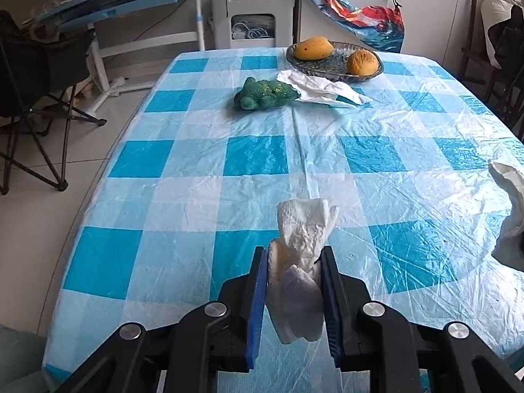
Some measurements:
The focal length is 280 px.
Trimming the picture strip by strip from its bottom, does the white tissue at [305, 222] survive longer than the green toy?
No
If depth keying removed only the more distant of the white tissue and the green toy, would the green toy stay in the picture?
No
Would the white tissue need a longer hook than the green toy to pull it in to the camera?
No
